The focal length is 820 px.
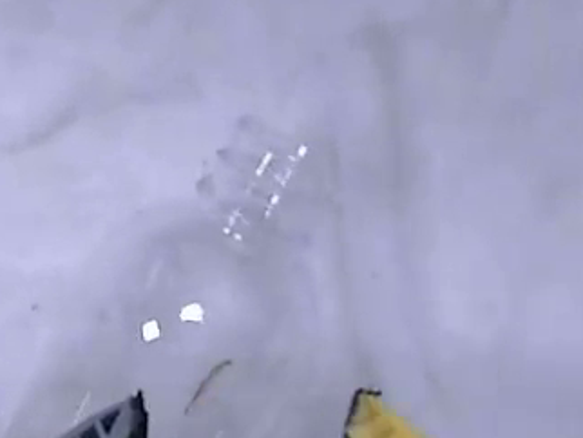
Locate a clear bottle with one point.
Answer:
(254,201)

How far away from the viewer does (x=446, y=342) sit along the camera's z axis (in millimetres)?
161

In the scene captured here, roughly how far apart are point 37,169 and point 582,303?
0.342 ft

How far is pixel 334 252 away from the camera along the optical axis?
0.153 meters

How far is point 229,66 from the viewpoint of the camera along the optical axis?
14.1 centimetres

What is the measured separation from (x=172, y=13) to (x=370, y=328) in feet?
0.224

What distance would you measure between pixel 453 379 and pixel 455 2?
0.070 metres

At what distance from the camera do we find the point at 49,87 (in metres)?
0.138

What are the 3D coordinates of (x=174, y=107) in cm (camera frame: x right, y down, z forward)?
(-2.0, -1.9, 14.2)

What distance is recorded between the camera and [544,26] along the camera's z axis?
14.5 cm

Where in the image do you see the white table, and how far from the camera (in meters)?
[571, 82], 0.148 meters

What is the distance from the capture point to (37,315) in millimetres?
151

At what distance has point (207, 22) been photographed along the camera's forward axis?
0.138 metres

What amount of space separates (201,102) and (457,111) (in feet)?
0.144

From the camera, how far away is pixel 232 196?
0.485 feet

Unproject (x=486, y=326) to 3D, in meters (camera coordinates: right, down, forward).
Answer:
(0.037, 0.021, 0.160)
